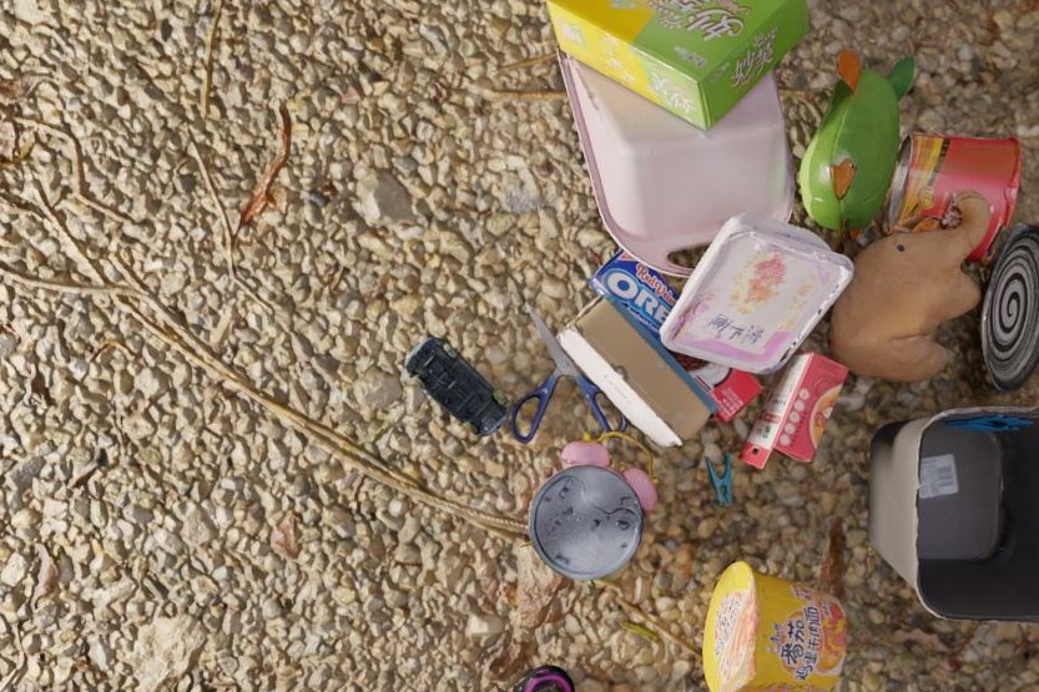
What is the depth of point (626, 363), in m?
1.134
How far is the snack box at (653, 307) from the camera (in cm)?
119.0
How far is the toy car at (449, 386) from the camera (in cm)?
117.8
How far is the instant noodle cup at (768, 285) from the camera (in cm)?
111.2
